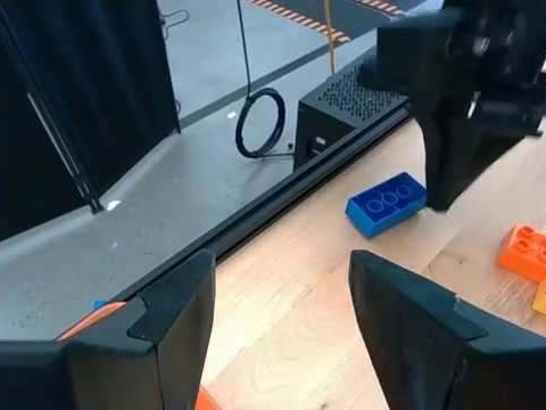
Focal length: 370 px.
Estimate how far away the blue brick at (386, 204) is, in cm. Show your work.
True size ~ 3.6 cm
Endpoints: (376, 185), (397, 223)
Apparent size = sqrt((397 - 376)**2 + (223 - 185)**2) = 43 px
Distance from the camera = focal length * true size / apparent size = 370 * 3.6 / 43 = 31.0 cm
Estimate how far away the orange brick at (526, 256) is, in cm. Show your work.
True size ~ 3.7 cm
Endpoints: (519, 274), (538, 231)
Apparent size = sqrt((538 - 519)**2 + (274 - 231)**2) = 47 px
Distance from the camera = focal length * true size / apparent size = 370 * 3.7 / 47 = 29.1 cm
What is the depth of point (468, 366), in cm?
5.6
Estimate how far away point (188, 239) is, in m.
1.295
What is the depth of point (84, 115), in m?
1.199
